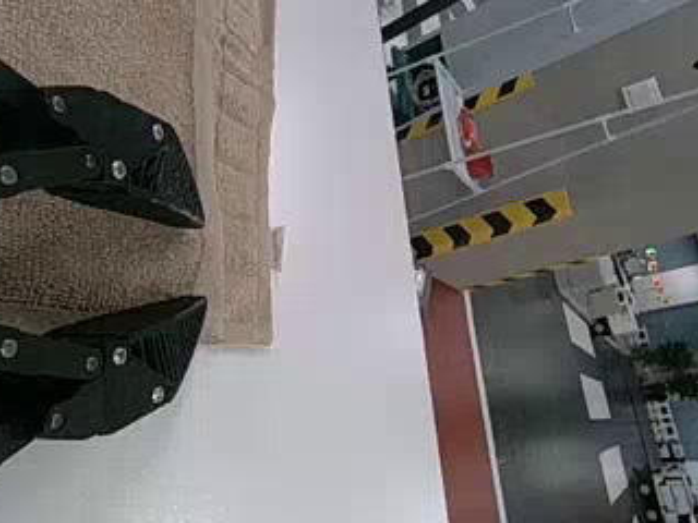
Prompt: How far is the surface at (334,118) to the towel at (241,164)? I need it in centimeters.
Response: Around 13.6 centimeters, point to point.

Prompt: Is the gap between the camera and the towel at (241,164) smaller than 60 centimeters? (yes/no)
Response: Yes.

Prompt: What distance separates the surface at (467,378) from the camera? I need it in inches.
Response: Maybe 103.1 inches.

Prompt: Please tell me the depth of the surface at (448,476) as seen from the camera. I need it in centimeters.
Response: About 211.2 centimeters from the camera.

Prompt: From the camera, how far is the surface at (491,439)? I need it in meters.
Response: About 2.674 meters.

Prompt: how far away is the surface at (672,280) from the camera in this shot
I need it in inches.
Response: Approximately 432.0 inches.

